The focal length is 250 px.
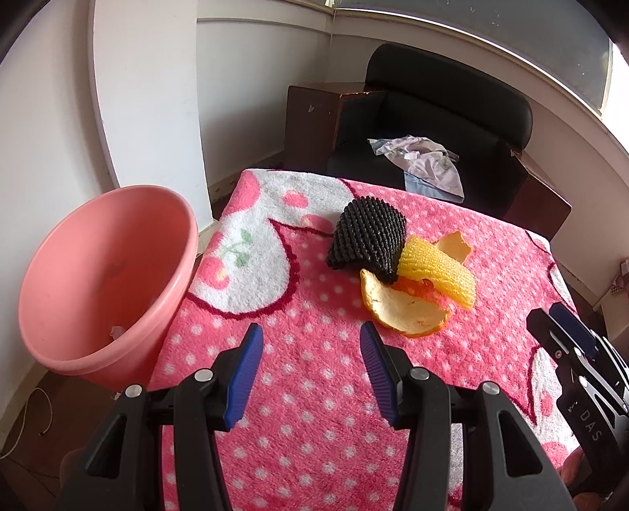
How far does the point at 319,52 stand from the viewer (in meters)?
1.081

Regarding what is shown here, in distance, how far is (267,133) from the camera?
117.8 centimetres

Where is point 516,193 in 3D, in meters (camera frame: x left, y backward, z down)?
(-0.538, -0.484, -0.172)

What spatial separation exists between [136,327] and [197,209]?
71.8cm

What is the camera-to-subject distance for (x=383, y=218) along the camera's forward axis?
0.235 m

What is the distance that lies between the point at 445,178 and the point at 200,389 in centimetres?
80.1

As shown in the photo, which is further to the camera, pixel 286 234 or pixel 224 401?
pixel 286 234

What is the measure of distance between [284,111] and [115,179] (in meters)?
0.993

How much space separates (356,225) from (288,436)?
182mm

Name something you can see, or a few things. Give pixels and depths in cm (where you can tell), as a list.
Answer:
- pink dotted fleece blanket [315, 414]: 13.7 cm
- black foam net sleeve [366, 238]
- yellow foam net sleeve [436, 270]
- curled orange fruit peel [400, 306]: 19.8 cm
- round pink plastic bin [105, 282]: 26.7 cm

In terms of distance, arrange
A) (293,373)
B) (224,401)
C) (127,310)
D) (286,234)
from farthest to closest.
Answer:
(127,310) > (286,234) > (293,373) > (224,401)

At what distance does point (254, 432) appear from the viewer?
4.84 inches

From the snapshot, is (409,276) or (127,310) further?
(127,310)

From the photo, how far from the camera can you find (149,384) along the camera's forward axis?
4.94 inches

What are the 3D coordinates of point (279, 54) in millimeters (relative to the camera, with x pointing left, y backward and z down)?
(166, -896, -966)

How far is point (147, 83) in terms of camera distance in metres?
0.377

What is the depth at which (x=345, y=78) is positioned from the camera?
47.60 inches

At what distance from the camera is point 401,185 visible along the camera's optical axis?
65.3cm
